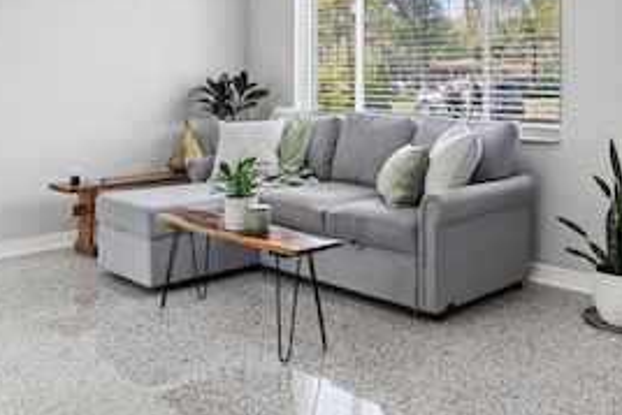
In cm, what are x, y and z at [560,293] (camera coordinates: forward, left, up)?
(386, -134, -46)

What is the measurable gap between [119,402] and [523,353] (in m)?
1.57

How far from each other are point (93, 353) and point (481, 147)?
208 cm

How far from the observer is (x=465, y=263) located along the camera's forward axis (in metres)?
3.58

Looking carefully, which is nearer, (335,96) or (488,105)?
(488,105)

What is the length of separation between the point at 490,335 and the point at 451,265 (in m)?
0.37

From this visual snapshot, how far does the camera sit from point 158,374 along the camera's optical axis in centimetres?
311

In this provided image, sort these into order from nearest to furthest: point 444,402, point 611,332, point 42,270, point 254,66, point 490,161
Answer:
point 444,402
point 611,332
point 490,161
point 42,270
point 254,66

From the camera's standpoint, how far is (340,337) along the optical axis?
11.2ft

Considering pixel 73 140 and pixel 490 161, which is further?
pixel 73 140

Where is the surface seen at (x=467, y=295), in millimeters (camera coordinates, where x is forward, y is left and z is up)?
(3614, -777, -427)

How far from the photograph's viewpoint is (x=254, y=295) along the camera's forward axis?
411 centimetres

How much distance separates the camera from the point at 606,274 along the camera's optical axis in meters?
3.29

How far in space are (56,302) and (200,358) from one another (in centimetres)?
123

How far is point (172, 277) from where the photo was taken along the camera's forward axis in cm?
423

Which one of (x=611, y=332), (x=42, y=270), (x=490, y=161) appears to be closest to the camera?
(x=611, y=332)

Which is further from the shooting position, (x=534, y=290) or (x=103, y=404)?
(x=534, y=290)

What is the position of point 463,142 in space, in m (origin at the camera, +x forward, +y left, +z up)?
(3.72, -0.79, 0.33)

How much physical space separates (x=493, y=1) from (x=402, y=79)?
36.2 inches

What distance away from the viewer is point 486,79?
14.1 feet

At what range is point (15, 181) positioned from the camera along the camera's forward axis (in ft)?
17.0

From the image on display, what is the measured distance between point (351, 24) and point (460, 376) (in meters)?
3.03

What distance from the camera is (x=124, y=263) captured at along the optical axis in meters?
4.35
